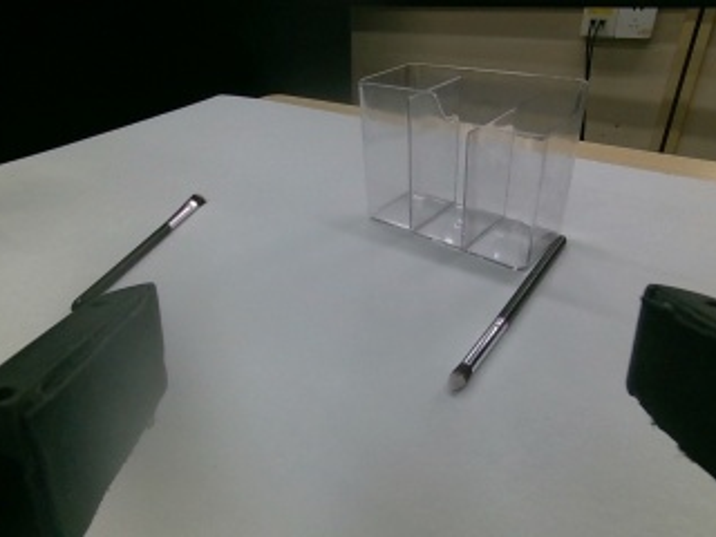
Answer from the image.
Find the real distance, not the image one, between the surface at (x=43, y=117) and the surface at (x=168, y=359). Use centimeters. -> 77.3 cm
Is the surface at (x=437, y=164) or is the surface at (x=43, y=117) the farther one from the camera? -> The surface at (x=43, y=117)
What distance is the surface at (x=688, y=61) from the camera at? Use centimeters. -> 121.1 cm
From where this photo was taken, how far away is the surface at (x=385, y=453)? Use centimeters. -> 20.0 cm
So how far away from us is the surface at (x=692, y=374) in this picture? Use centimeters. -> 7.0 cm
